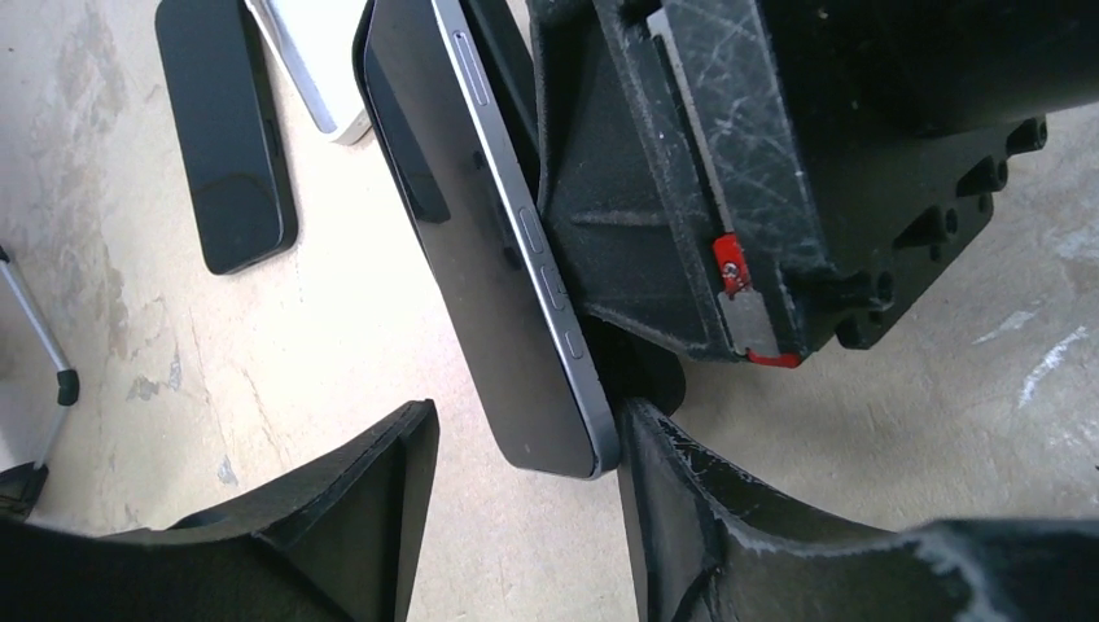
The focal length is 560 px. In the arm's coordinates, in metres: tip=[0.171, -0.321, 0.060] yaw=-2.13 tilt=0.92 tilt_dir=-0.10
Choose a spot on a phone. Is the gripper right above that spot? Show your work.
Phone: pixel (208, 35)
Where the gripper would land: (531, 409)
Error right in the picture ≈ -0.207 m
Error up in the picture ≈ 0.159 m
Picture right, in the arm's axes = (cos(yaw), sin(yaw)) = (cos(-2.13), sin(-2.13)) = (-0.531, -0.848)
Picture up, in the arm's axes = (-sin(yaw), cos(yaw)) = (0.848, -0.531)
Move = error right × picture right + error up × picture up = -0.207 × (-0.531, -0.848) + 0.159 × (0.848, -0.531) = (0.245, 0.091) m
Target = tip + move = (0.171, -0.321) + (0.245, 0.091) = (0.416, -0.230) m
Distance to move = √(0.245² + 0.091²) = 0.261 m
Lined up (within 0.02 m)? 0.261 ≥ 0.02, so no
